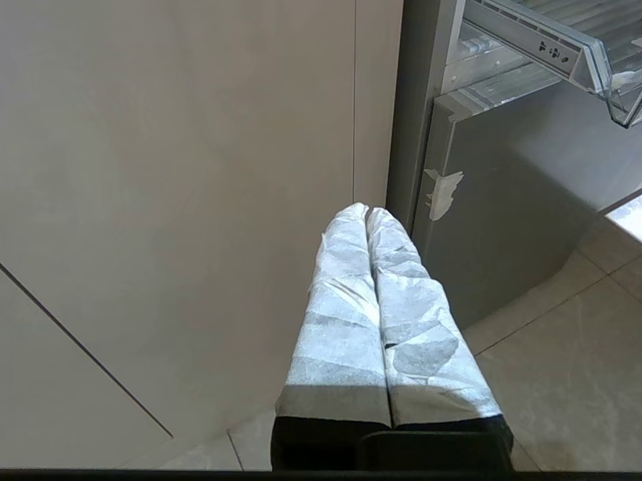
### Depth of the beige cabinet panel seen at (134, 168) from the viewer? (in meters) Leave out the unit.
0.471

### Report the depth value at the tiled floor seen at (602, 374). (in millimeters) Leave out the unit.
1175

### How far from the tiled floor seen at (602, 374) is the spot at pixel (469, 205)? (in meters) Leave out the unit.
0.791

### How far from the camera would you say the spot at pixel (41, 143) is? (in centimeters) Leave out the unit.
40.7

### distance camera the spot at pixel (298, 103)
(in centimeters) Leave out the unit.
52.4

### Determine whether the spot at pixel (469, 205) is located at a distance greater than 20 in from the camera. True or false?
true

